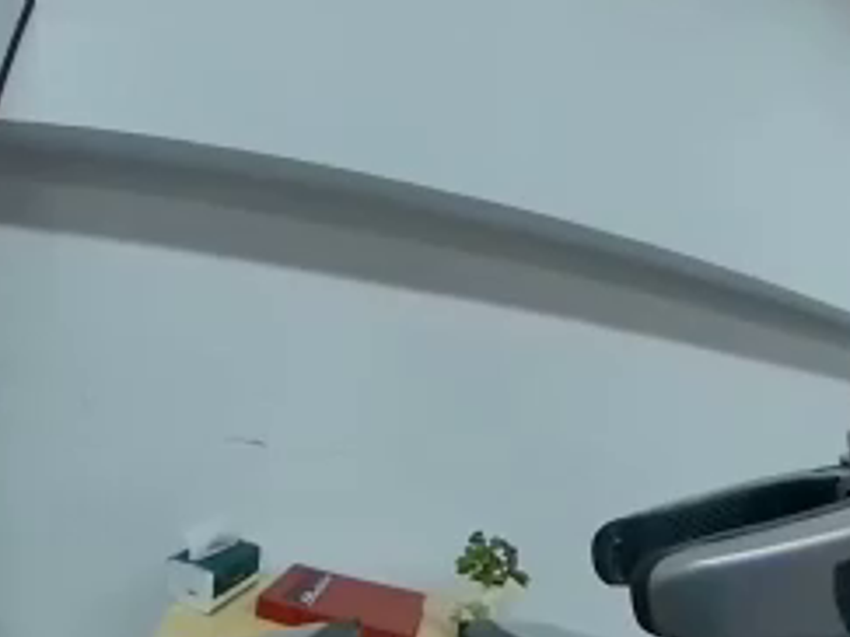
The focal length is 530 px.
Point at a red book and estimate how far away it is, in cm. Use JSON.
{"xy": [302, 600], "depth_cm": 78.3}
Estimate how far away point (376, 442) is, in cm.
100.2
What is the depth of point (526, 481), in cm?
107.2
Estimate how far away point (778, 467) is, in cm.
124.5
